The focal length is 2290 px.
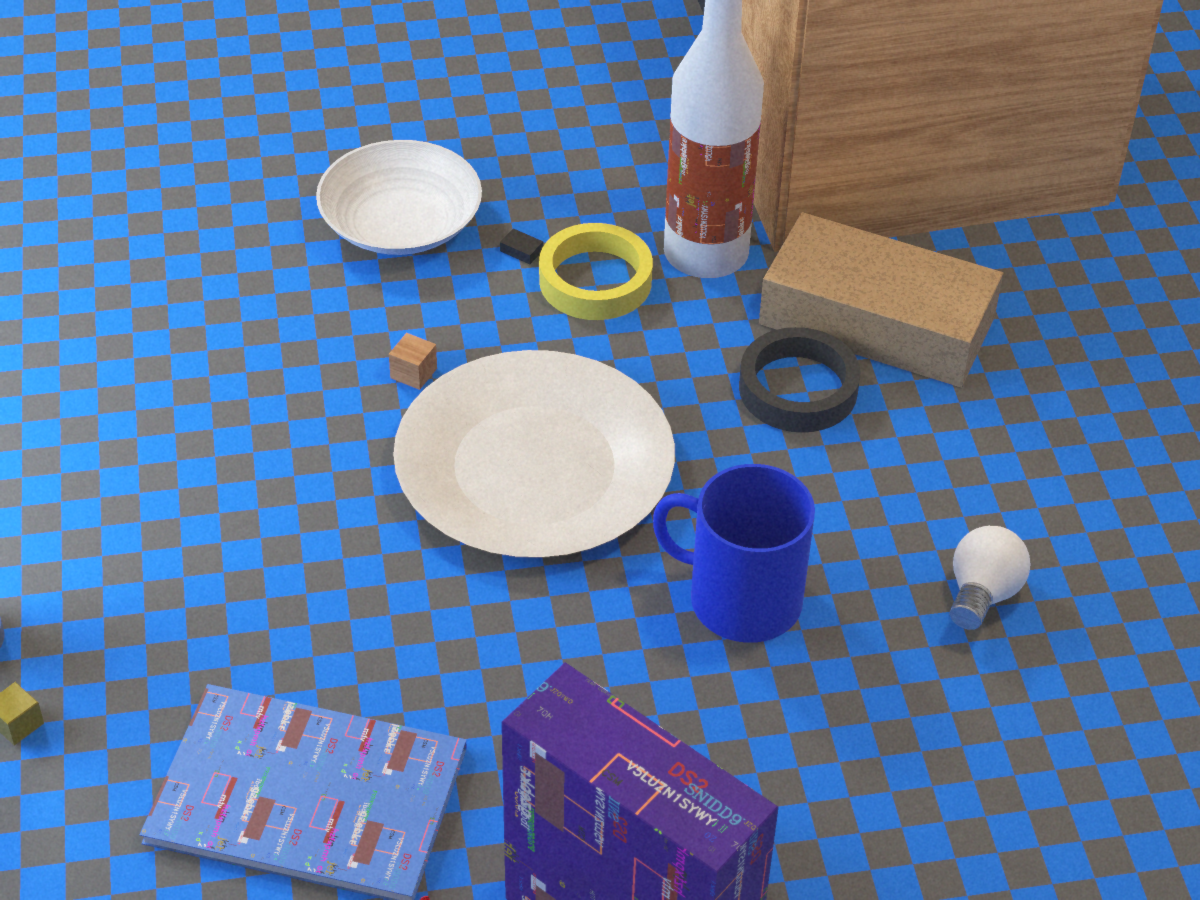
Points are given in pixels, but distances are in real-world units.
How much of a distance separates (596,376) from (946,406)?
11.54 inches

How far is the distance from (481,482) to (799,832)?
1.320 ft

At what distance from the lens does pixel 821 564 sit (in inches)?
70.48

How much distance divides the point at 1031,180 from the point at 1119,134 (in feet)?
0.281

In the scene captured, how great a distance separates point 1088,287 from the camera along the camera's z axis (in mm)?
2010

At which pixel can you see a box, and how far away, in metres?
(882, 297), 1.918 metres

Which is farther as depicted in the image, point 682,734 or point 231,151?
point 231,151

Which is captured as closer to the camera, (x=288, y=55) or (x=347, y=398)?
(x=347, y=398)

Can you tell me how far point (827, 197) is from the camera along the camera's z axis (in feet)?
6.548

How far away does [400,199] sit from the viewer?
2067 mm

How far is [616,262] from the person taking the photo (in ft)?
6.631

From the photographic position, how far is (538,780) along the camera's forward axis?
4.729 feet

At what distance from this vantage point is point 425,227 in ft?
6.699

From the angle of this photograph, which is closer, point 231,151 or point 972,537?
point 972,537

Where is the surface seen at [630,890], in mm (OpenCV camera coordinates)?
(19, 278, 1446)

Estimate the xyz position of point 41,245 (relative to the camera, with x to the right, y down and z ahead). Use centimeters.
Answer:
(-49.4, -18.1, 202.3)

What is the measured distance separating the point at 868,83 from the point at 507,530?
487mm

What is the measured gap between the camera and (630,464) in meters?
1.846
